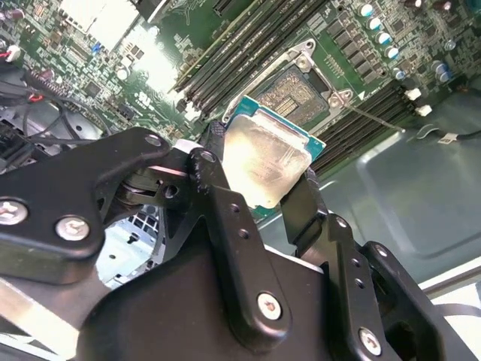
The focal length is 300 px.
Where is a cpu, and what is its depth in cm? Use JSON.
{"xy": [267, 162], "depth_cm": 14.2}
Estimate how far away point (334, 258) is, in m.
0.095
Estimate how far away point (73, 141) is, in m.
0.271
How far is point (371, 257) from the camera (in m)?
0.108
